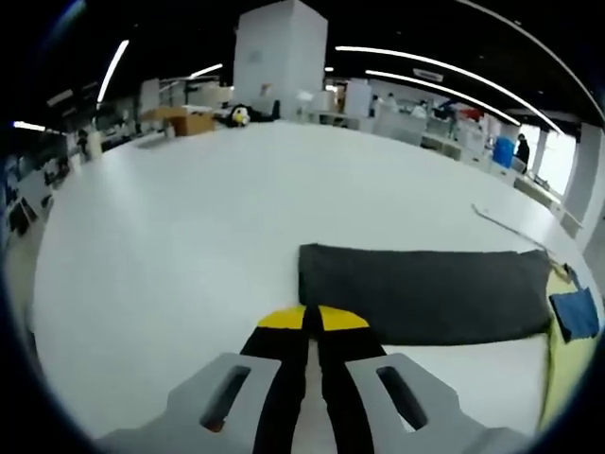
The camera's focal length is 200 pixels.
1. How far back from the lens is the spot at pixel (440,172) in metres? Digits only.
0.48
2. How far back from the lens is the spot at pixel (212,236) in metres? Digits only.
0.19
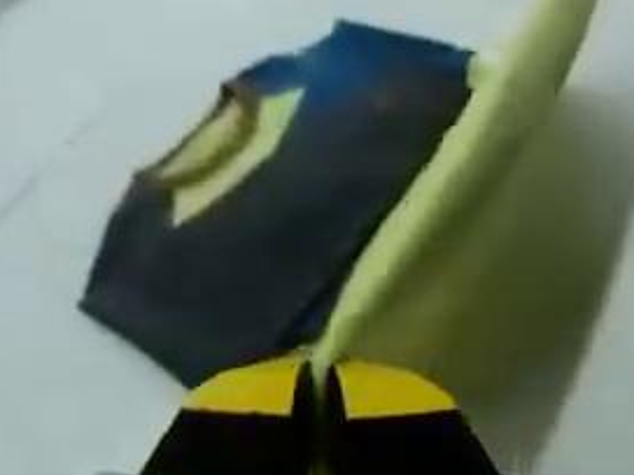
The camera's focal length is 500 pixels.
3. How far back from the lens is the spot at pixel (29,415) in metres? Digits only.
0.29
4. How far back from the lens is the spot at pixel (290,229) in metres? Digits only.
0.32
